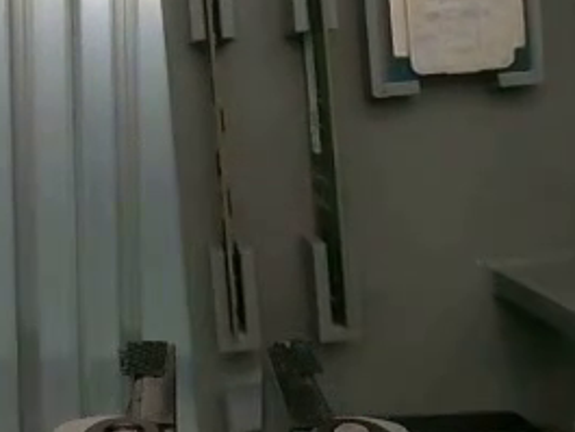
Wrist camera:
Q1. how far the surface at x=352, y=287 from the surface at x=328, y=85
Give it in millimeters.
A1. 71 mm

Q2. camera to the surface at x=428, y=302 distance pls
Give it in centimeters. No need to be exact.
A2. 34 cm

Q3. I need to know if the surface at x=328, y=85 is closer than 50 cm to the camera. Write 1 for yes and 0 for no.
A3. 1

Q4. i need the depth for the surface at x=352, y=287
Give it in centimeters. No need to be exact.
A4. 31 cm

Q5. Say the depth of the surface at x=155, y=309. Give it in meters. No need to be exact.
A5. 0.33 m

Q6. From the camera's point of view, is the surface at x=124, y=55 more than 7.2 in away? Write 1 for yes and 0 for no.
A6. 1

